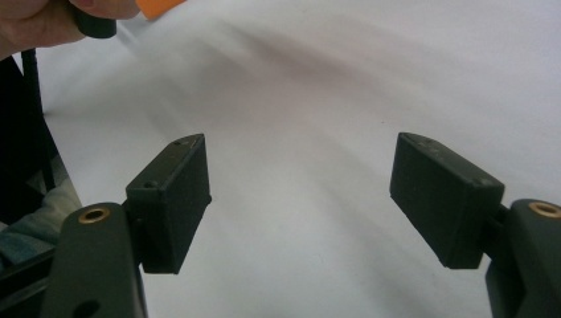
1. Depth to the spot at pixel (221, 82), please.
24.7 centimetres
2. Depth to the spot at pixel (273, 154), please.
19.3 centimetres
3. Depth to the spot at pixel (345, 203), please.
16.0 centimetres
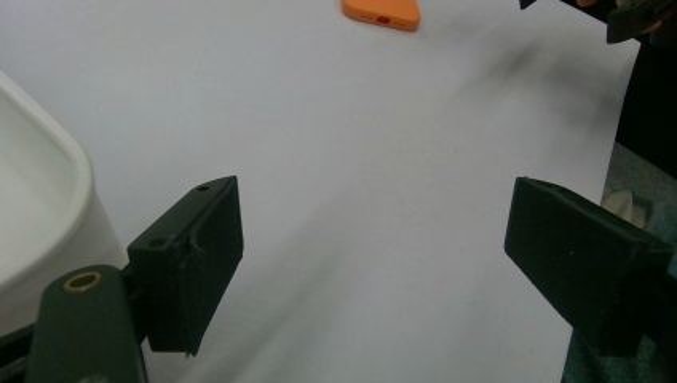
4. Depth to the spot at pixel (197, 93), please.
22.2 centimetres
5. Depth to the spot at pixel (483, 256), please.
20.0 centimetres
6. Depth to the spot at pixel (45, 217), please.
15.5 centimetres
